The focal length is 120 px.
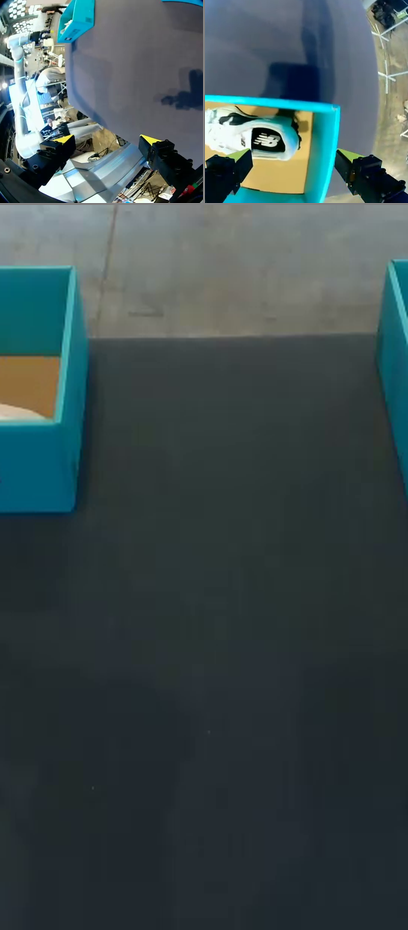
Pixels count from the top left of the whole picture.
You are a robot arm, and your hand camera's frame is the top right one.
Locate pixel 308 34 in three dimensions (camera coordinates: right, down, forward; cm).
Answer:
(1.0, -20.5, 31.4)

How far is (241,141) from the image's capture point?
0.594 ft

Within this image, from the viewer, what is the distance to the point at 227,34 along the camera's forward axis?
26.7 centimetres

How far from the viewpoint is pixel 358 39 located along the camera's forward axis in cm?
34.8

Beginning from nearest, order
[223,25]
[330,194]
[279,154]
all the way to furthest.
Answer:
[279,154]
[223,25]
[330,194]

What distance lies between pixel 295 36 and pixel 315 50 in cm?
7.2

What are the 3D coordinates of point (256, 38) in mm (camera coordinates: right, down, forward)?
(-143, -191, 286)

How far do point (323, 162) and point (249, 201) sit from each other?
0.254m

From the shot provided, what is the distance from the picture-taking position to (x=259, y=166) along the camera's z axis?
275mm

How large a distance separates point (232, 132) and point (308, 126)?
0.622ft

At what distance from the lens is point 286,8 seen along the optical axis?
11.95 inches

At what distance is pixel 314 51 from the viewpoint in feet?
1.035

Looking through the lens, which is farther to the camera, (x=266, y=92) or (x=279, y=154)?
(x=266, y=92)

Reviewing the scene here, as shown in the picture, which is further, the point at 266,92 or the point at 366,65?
the point at 366,65

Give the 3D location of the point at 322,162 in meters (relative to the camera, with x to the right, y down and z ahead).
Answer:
(0.034, 0.115, 0.198)

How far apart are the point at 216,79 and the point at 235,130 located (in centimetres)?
19.7

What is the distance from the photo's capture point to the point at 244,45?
0.279 meters

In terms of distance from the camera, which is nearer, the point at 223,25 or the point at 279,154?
the point at 279,154

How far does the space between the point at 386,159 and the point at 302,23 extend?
1.981 m

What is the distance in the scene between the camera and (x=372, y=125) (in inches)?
13.72

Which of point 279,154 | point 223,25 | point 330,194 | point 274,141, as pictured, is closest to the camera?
point 279,154

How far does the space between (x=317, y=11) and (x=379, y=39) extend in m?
1.577

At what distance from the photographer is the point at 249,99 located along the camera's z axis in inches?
5.93
